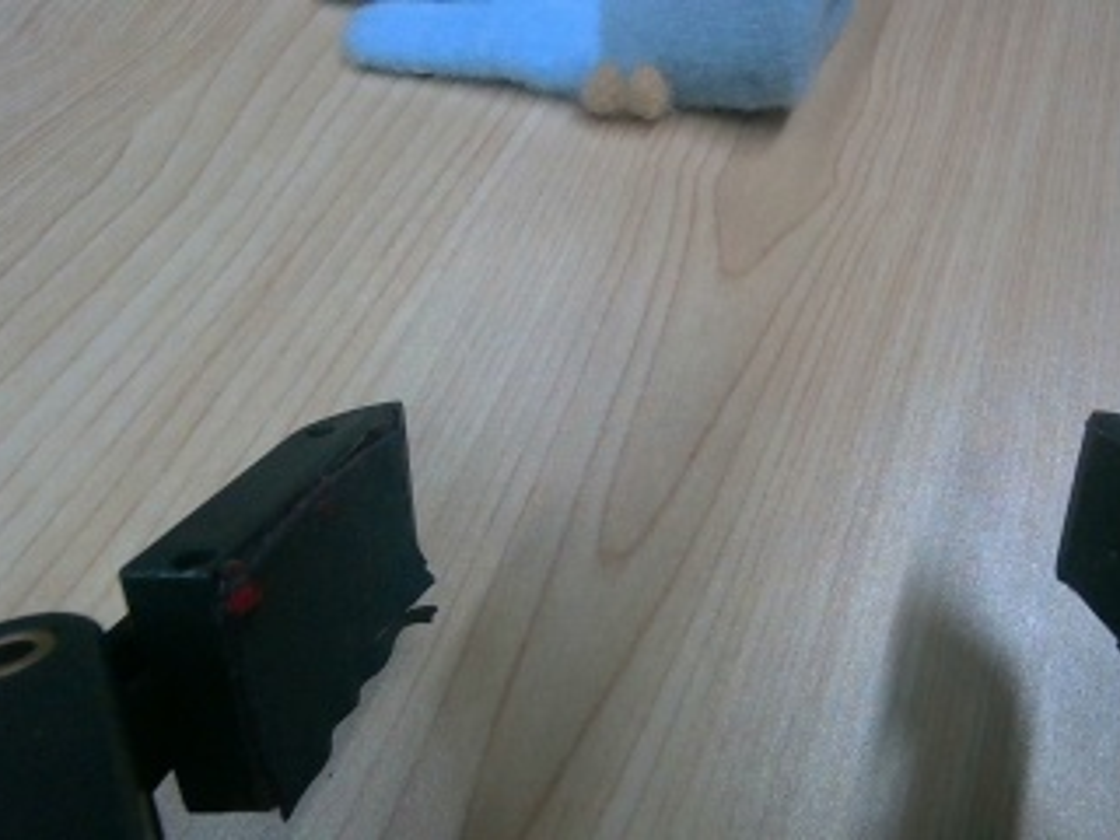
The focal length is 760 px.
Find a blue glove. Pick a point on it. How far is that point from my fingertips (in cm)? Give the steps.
Where the fingertips would meet: pixel (733, 471), depth ≈ 11.4 cm
Blue glove: pixel (638, 57), depth ≈ 15.7 cm
Forward = object depth - fingertip depth = 15.7 - 11.4 = 4.3 cm
Right of the fingertips ≈ -1.6 cm
Down from the fingertips ≈ -8.3 cm
Total distance = sqrt(forward^2 + right^2 + down^2) = sqrt(4.3^2 + (-1.6)^2 + (-8.3)^2) = 9.5 cm
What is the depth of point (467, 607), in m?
0.11
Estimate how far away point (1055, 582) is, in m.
0.11
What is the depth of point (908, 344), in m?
0.13
